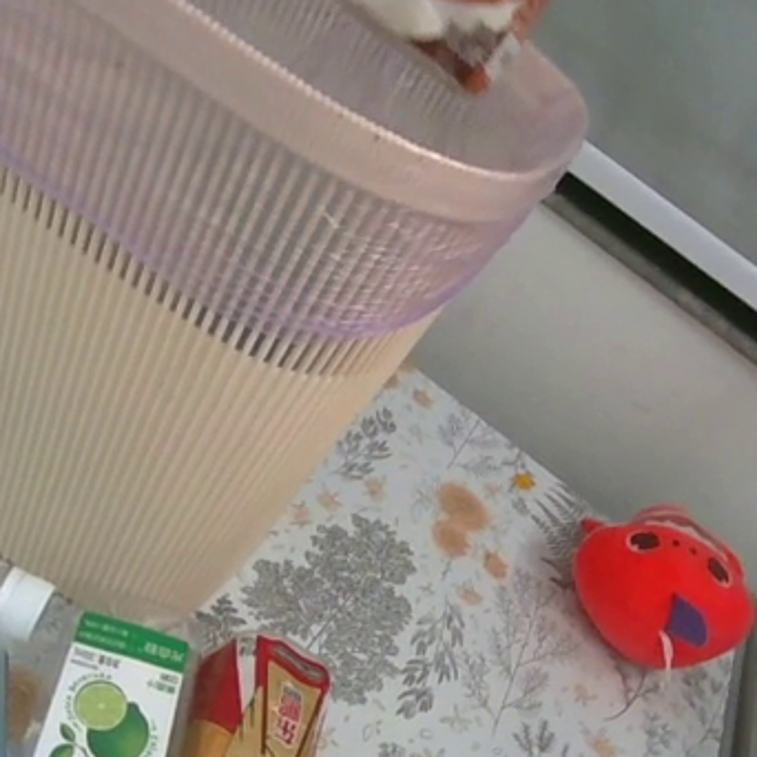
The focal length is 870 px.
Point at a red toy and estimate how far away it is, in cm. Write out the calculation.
Location: (662, 594)
Edges: (581, 603), (742, 573)
Apparent size = √((742 − 581)² + (603 − 573)²) = 164 px
Physical size ≈ 11.5 cm
Depth = focal length × physical size / apparent size = 870 × 11.5 / 164 = 61.0 cm
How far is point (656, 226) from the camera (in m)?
0.741
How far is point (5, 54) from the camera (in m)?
0.262
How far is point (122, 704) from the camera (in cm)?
38.1
